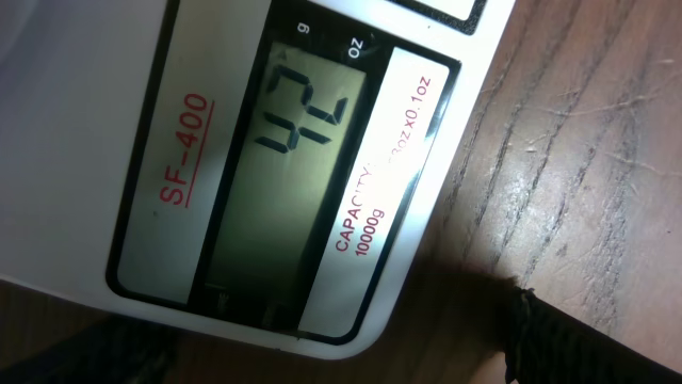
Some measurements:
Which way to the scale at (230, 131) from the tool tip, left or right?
left
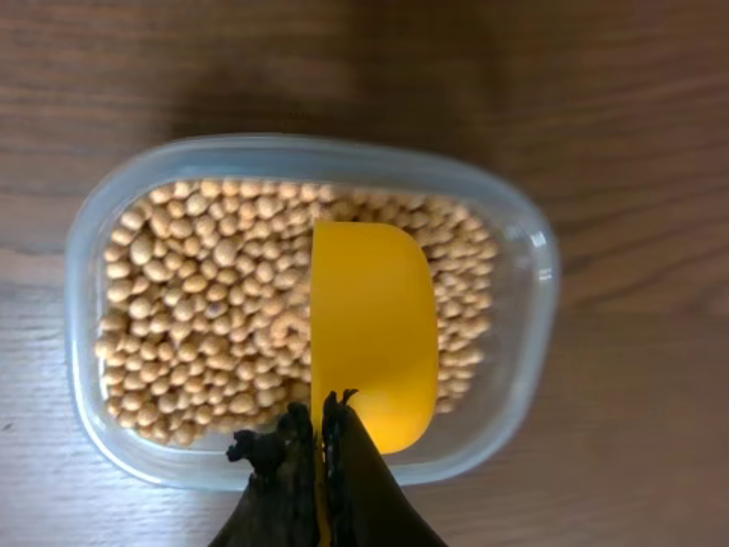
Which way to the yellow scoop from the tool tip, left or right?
right
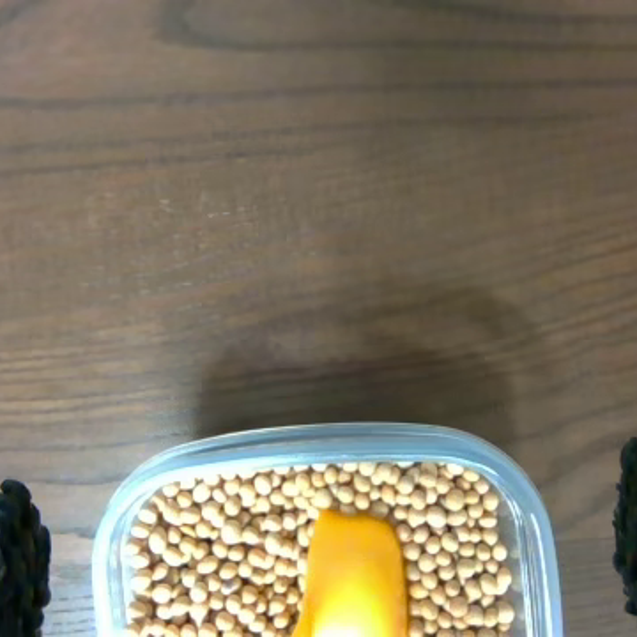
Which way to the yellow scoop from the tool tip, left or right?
right
